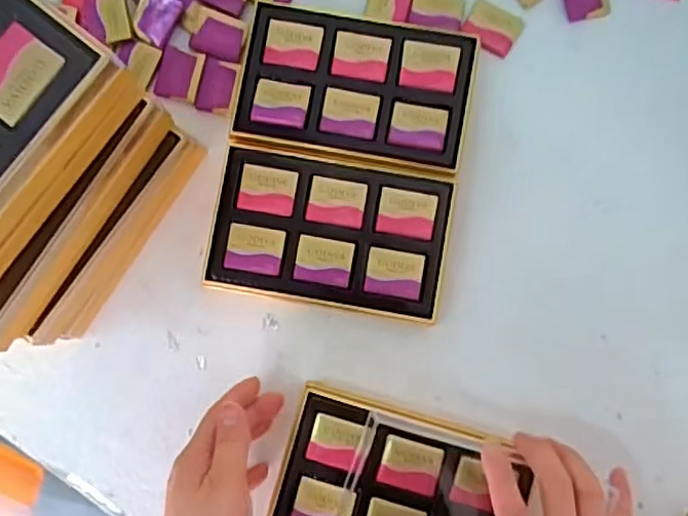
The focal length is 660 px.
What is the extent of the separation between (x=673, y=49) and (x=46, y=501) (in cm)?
62.2

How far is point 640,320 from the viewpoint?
495 millimetres

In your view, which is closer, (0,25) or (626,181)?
(0,25)

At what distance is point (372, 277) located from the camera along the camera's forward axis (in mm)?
458

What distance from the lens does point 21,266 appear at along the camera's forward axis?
355 millimetres

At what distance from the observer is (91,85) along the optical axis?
0.30 metres

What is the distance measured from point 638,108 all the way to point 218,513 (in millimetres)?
411

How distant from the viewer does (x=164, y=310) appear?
1.595ft

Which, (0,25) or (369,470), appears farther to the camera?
(369,470)

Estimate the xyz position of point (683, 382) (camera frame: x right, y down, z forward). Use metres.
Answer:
(0.249, 0.091, 0.492)

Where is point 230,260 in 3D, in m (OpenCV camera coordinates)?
(-0.079, 0.001, 0.459)

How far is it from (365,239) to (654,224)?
0.725 feet

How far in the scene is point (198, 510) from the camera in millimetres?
363

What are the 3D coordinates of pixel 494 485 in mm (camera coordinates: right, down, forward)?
(89, 136, 396)

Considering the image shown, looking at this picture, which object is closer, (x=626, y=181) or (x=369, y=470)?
(x=369, y=470)

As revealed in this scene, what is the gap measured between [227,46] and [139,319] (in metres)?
0.22

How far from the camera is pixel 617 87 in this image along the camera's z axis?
1.656ft

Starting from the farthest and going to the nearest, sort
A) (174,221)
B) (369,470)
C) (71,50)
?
(174,221) → (369,470) → (71,50)

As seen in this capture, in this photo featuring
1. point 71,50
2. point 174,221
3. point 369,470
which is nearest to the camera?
point 71,50

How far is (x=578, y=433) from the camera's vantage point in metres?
0.48

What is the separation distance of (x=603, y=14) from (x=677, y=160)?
0.12 m

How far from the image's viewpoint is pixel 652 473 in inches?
18.92

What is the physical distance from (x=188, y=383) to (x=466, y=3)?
355mm
